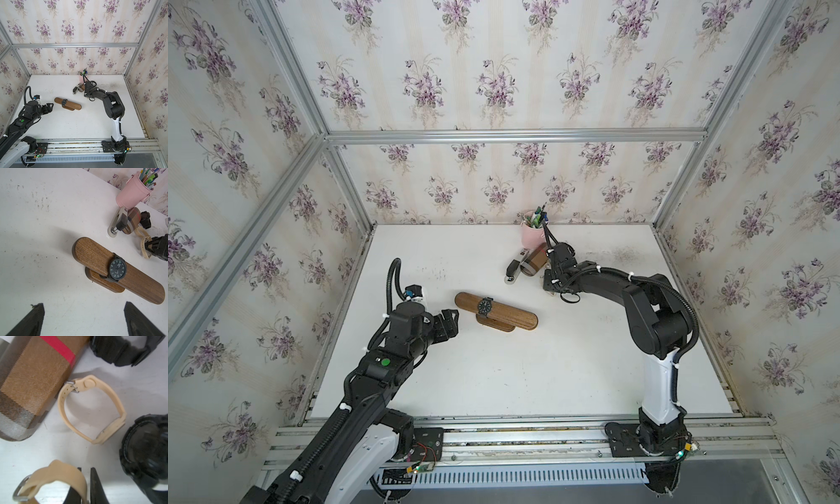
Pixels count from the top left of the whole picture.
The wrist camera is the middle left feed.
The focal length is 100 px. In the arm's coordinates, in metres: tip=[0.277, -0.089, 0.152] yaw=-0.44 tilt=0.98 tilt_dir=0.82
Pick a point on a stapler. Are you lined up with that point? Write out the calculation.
Stapler: pixel (114, 228)
Where the gripper would land if it went straight down: (56, 304)
Offset right in the image ≈ 0.170 m
Offset up in the image ≈ 0.226 m
Image right, in the arm's axes = (cos(yaw), sin(yaw)) = (cos(-0.44), sin(-0.44)) = (0.905, -0.426)
Image up, in the arm's axes = (-sin(yaw), cos(yaw)) = (0.426, 0.905)
Move = offset right * image right + offset up * image up = 0.170 * (0.905, -0.426) + 0.226 * (0.426, 0.905) = (0.250, 0.132) m
New position = tip + move = (0.277, -0.089) + (0.250, 0.132) = (0.527, 0.043) m
Distance to move = sqrt(0.250^2 + 0.132^2) = 0.283 m
Lined up (within 0.02 m)? 0.283 >= 0.02, so no
